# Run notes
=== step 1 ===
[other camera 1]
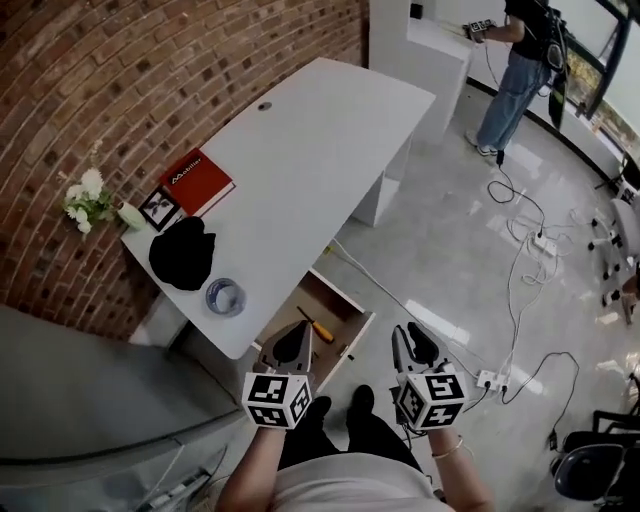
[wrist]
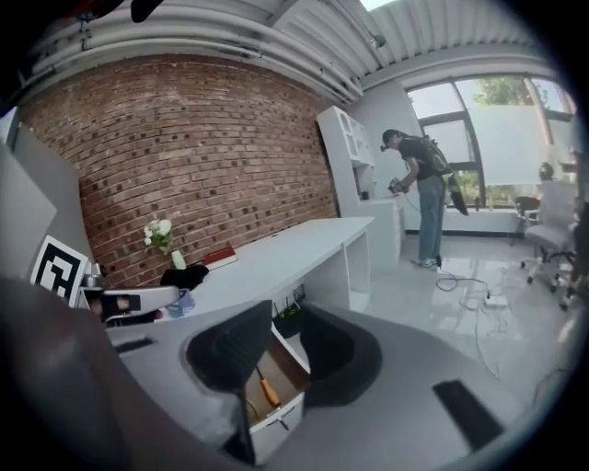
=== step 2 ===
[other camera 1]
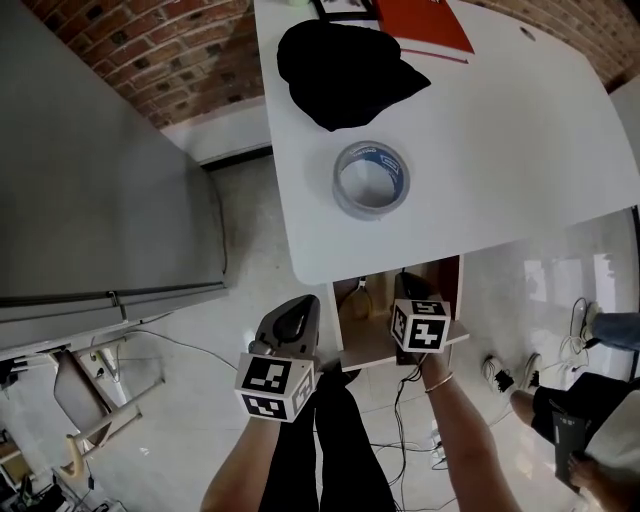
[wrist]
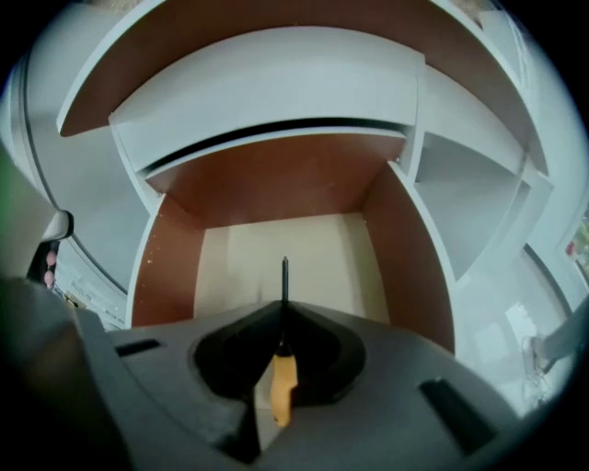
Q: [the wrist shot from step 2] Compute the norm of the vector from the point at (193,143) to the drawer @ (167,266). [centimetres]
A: It comes to 14.6cm.
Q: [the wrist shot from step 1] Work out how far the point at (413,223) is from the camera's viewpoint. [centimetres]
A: Estimated at 184.7cm.
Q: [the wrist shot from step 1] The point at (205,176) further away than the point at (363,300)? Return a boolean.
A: false
